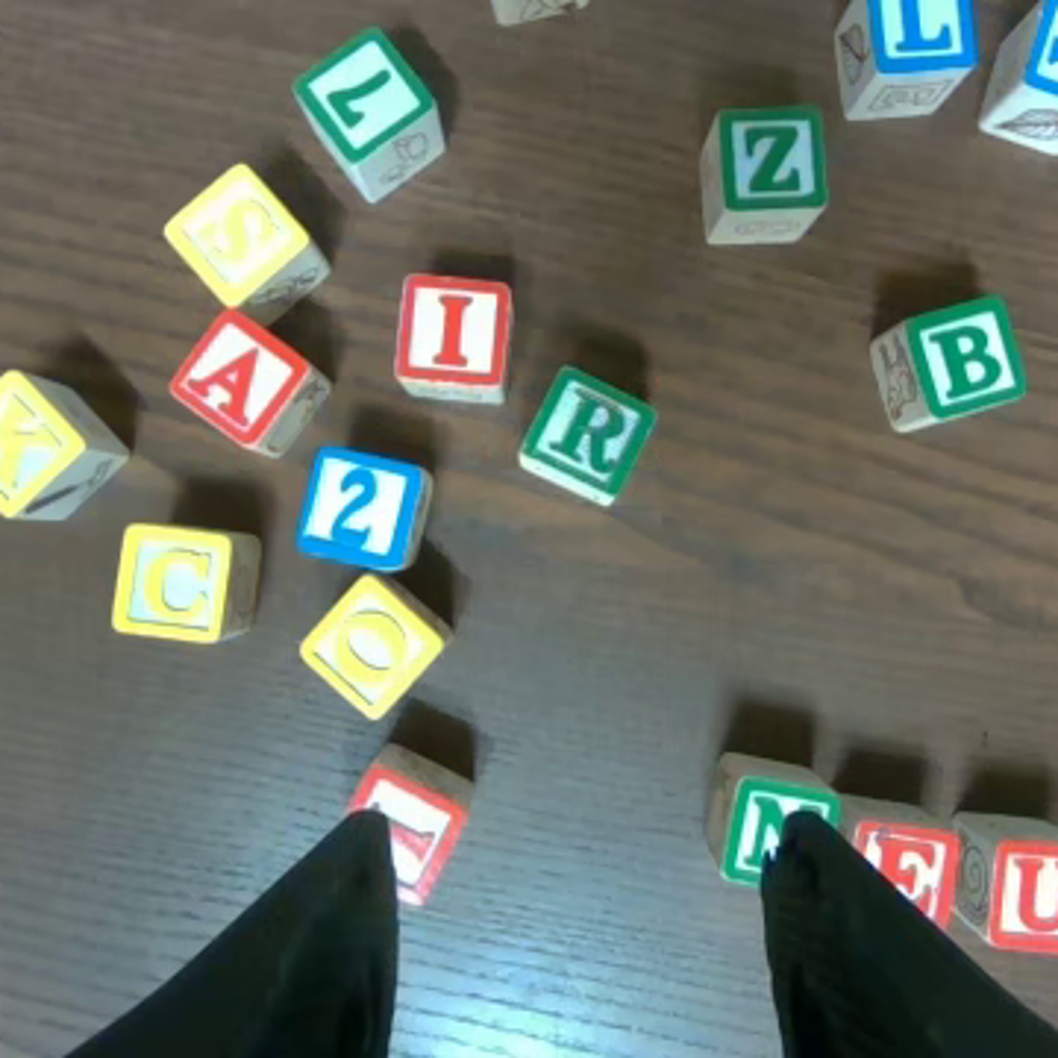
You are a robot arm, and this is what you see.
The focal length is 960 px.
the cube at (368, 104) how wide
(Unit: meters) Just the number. 0.032
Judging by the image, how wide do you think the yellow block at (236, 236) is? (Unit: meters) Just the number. 0.030
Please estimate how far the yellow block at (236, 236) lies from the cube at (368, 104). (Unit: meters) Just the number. 0.052
